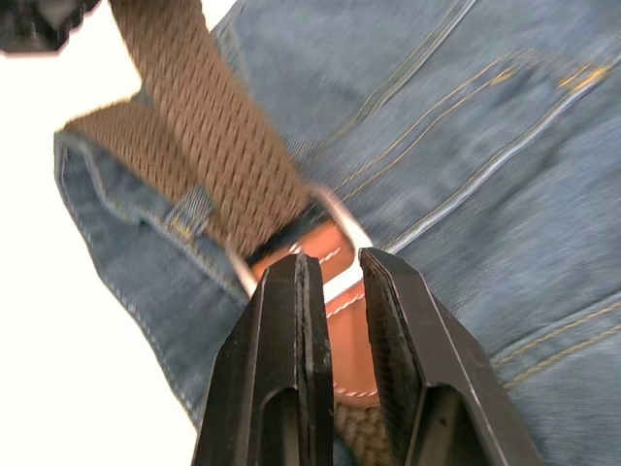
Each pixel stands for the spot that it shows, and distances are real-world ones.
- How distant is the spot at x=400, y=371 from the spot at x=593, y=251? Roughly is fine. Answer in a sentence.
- The distance separating the spot at x=593, y=251 and the spot at x=400, y=371 is roughly 10 cm.
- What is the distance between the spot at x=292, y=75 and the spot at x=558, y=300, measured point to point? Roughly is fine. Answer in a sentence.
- The straight-line distance between the spot at x=292, y=75 and the spot at x=558, y=300 is 19 cm.
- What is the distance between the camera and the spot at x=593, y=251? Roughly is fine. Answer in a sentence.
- Relative to the camera, the spot at x=593, y=251 sits at a depth of 13 cm.
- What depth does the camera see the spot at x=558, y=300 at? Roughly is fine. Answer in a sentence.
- The spot at x=558, y=300 appears at a camera distance of 12 cm.
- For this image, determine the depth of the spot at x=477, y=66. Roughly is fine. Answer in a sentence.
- The spot at x=477, y=66 appears at a camera distance of 19 cm.
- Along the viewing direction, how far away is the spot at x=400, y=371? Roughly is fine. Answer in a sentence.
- From the viewpoint of this photo, the spot at x=400, y=371 is 7 cm away.
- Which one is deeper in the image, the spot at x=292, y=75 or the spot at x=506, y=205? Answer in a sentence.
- Out of the spot at x=506, y=205 and the spot at x=292, y=75, the one further from the camera is the spot at x=292, y=75.
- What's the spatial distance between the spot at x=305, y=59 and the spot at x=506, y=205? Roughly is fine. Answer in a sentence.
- The direct distance between the spot at x=305, y=59 and the spot at x=506, y=205 works out to 16 cm.
